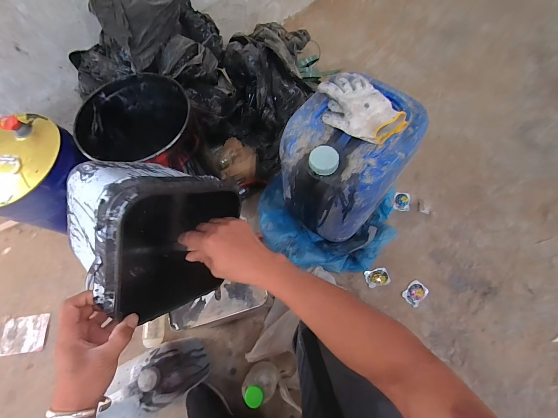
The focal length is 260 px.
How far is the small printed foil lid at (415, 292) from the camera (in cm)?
79.9
